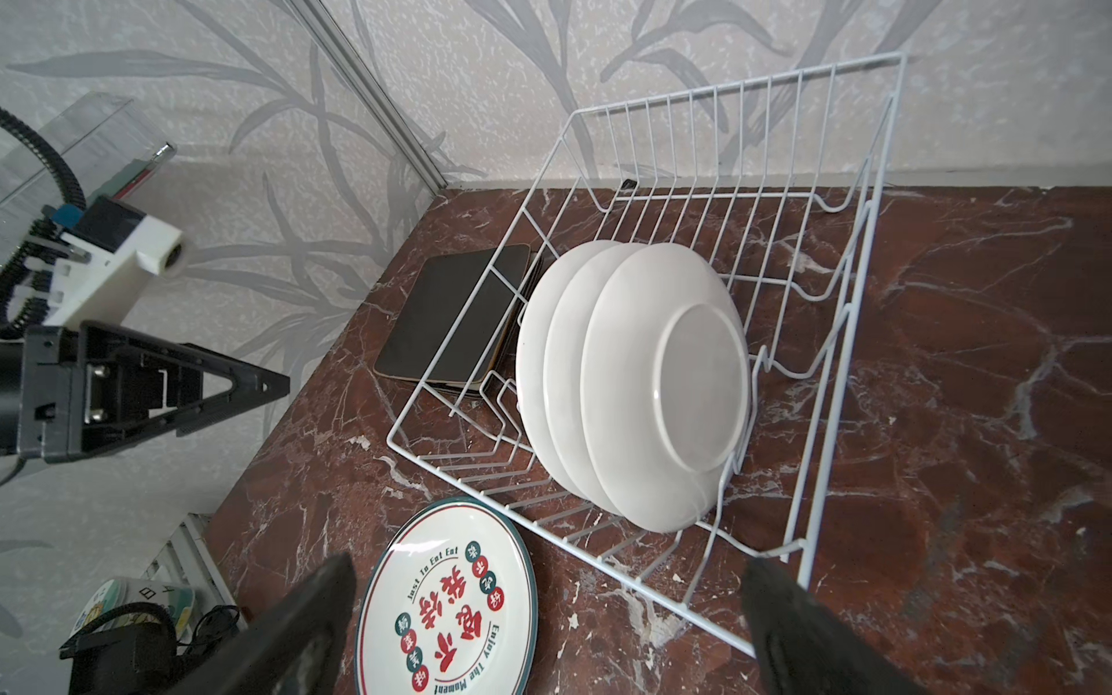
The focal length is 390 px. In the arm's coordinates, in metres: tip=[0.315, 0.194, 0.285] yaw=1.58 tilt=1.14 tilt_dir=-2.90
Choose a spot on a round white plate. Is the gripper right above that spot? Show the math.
Round white plate: pixel (446, 635)
Where the gripper would land: (693, 623)
Error right in the image ~ -0.224 m
Error up in the image ~ -0.005 m
Image right, in the arm's axes = (cos(yaw), sin(yaw)) = (cos(1.58), sin(1.58)) = (-0.009, 1.000)
Image up, in the arm's axes = (-sin(yaw), cos(yaw)) = (-1.000, -0.009)
Move = error right * image right + error up * image up = -0.224 * (-0.009, 1.000) + (-0.005) * (-1.000, -0.009) = (0.007, -0.224) m
Goal = tip + move = (0.315, 0.194) + (0.007, -0.224) = (0.322, -0.030) m
Distance to move = sqrt(0.007**2 + (-0.224)**2) = 0.224 m
Lined up (within 0.02 m)? 0.224 >= 0.02, so no
